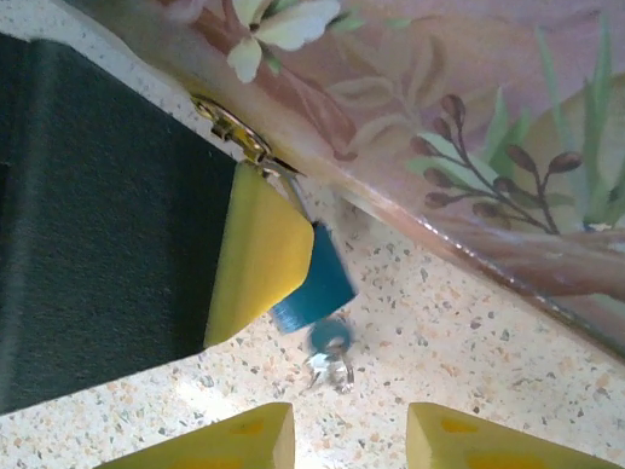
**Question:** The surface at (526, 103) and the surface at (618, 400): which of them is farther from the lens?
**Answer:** the surface at (618, 400)

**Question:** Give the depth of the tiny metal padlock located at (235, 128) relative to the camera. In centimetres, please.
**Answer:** 10.1 centimetres

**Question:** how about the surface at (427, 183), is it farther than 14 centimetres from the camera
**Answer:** no

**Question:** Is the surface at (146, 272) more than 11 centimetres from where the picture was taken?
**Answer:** no

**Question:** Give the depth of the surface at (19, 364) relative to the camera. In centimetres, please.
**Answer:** 7.3 centimetres

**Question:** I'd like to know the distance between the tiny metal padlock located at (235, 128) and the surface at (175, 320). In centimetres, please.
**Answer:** 4.2 centimetres

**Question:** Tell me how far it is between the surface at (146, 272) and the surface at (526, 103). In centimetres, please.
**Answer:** 6.8 centimetres

